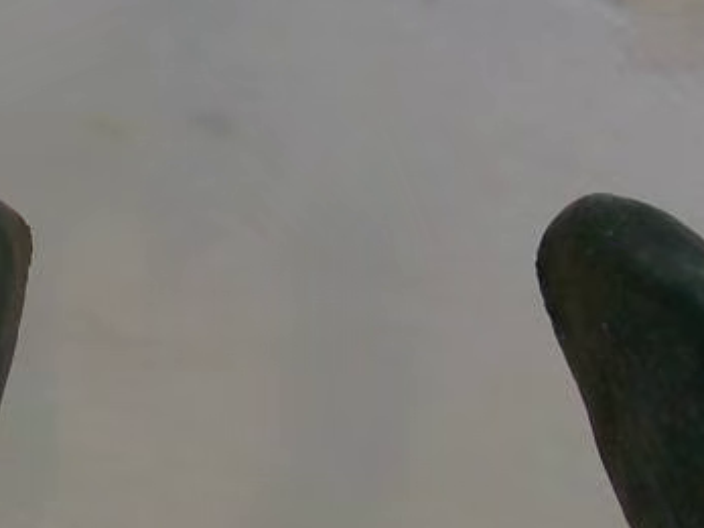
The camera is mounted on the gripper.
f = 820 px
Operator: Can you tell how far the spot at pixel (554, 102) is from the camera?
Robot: 0.513 m
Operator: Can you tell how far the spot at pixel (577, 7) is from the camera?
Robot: 0.486 m
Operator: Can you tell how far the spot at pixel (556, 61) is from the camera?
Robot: 0.502 m
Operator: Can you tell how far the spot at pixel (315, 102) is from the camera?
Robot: 0.542 m
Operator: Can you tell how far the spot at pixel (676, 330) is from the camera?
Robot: 0.080 m
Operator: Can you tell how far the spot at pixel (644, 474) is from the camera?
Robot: 0.088 m
